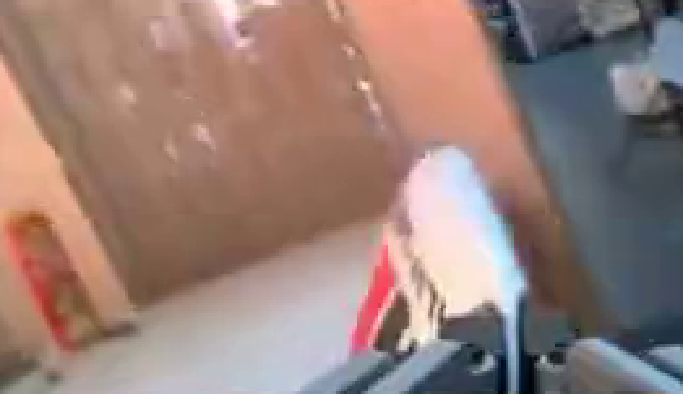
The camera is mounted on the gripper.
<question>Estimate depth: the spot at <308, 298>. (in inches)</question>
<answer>42.3 inches.</answer>
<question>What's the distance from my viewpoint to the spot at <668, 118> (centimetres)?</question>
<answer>370.6 centimetres.</answer>
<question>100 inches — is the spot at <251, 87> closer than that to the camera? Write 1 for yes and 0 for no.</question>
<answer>1</answer>
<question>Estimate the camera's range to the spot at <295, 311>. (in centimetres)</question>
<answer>105.5 centimetres.</answer>
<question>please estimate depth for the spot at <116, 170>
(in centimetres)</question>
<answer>147.1 centimetres.</answer>
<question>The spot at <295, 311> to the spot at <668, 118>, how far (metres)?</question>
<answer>3.097 metres.</answer>
